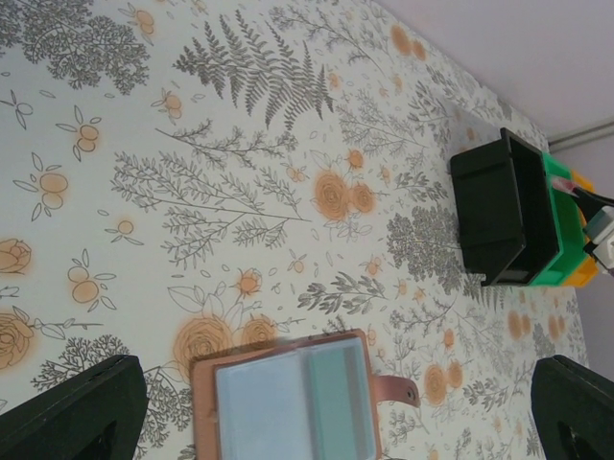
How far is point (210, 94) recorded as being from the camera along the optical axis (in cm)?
30.8

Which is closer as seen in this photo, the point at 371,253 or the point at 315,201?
the point at 315,201

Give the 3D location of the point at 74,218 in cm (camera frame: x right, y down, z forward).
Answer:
(-12.7, -0.7, 23.3)

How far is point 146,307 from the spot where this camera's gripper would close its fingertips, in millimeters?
184

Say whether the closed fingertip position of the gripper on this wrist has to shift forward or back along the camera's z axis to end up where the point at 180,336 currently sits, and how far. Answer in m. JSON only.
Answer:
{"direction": "forward", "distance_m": 0.163}

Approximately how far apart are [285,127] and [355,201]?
96 millimetres

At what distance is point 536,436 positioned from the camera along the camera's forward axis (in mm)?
536

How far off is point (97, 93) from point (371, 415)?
0.30 meters

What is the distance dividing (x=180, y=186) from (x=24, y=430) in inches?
8.92

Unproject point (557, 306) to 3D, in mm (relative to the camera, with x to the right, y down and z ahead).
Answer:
(429, 130, 681)

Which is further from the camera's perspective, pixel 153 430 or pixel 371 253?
pixel 371 253

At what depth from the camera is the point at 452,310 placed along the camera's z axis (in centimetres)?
46.3

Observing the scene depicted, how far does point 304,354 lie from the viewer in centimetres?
30.0

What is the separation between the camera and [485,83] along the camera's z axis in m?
0.67

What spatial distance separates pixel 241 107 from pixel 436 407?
13.29 inches

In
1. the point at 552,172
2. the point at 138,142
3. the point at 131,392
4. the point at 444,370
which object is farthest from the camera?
the point at 552,172

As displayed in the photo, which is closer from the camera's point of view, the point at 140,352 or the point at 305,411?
the point at 140,352

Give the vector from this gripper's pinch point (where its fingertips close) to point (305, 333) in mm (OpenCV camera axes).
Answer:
(-8, 46, 226)

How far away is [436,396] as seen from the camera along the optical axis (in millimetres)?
412

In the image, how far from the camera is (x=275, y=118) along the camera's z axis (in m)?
0.34

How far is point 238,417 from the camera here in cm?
26.0

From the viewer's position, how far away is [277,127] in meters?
0.34

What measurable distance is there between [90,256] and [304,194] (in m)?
0.17

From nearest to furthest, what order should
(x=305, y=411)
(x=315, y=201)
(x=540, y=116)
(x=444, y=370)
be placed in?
(x=305, y=411) → (x=315, y=201) → (x=444, y=370) → (x=540, y=116)

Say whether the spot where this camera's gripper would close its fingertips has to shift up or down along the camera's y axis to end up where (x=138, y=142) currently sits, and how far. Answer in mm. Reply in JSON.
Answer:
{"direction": "up", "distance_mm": 89}

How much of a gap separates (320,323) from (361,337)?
0.133 feet

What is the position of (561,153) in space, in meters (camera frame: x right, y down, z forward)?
(0.556, -0.167, 0.868)
